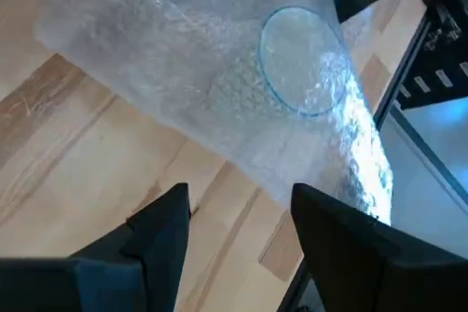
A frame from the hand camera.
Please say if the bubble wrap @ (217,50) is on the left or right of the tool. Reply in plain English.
The lateral correction needed for the bubble wrap @ (217,50) is to the left.

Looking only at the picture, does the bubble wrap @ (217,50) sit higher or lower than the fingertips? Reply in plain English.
The bubble wrap @ (217,50) is higher in the picture.

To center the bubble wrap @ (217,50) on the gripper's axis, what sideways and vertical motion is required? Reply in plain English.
To line the gripper up with the bubble wrap @ (217,50) in its own frame, it should move 0.010 metres left and 0.042 metres up.

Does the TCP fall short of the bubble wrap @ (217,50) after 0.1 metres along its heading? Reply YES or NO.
YES

